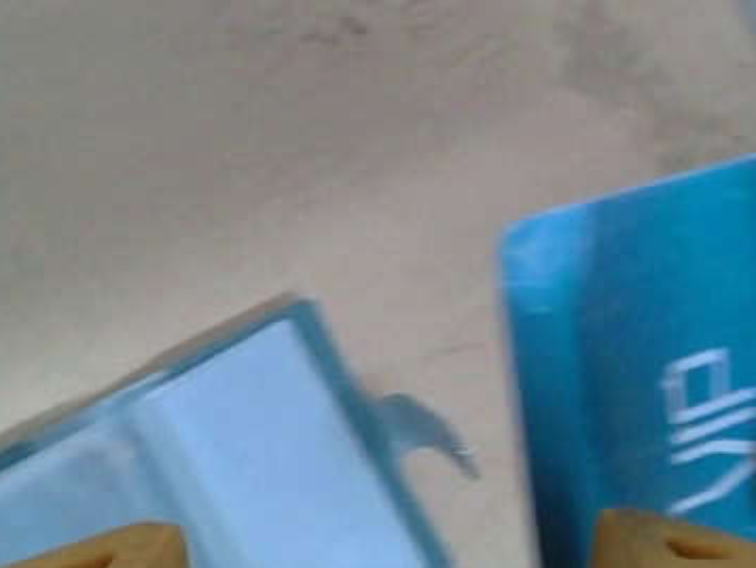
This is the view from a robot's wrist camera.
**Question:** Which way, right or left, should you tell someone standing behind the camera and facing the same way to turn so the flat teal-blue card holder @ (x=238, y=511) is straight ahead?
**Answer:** left

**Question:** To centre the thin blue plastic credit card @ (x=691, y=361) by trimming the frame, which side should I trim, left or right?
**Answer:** left

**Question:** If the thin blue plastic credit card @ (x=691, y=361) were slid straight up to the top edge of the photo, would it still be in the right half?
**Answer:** yes

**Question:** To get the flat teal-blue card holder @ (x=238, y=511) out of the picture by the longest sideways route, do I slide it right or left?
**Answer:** right

